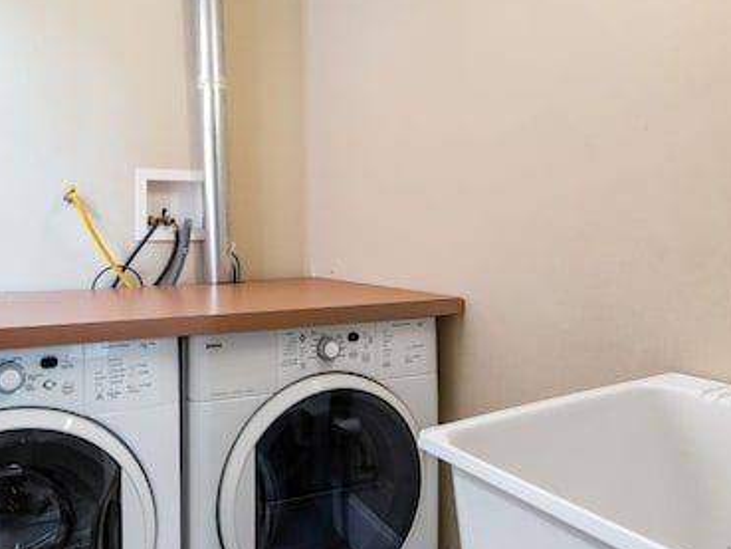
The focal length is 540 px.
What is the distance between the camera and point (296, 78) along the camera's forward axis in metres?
2.05

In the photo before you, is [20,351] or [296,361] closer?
[20,351]

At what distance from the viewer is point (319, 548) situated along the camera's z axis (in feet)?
4.54

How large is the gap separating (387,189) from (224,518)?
1.00 metres

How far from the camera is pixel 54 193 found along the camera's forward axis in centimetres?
159

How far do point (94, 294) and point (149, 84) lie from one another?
2.50 feet

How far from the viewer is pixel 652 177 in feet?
3.43

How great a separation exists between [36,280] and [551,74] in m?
1.56

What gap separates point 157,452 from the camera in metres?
1.12

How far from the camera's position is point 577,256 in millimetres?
1184

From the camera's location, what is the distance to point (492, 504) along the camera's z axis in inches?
26.8

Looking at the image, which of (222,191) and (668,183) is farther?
(222,191)

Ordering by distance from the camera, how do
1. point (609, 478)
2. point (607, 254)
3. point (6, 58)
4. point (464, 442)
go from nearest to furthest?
point (464, 442)
point (609, 478)
point (607, 254)
point (6, 58)

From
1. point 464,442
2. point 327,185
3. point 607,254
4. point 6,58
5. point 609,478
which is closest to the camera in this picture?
point 464,442

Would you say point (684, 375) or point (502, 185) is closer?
point (684, 375)

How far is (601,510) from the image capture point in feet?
2.99

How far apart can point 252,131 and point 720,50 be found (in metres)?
1.44

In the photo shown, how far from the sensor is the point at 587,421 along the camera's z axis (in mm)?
905

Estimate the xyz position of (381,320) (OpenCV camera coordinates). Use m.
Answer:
(0.02, 0.11, 1.36)

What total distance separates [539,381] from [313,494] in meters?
0.59

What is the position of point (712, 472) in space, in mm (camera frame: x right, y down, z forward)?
(475, 273, 902)

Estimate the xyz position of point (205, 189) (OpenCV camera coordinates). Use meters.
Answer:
(-0.55, -0.29, 1.73)

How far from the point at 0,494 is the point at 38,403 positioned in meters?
0.20
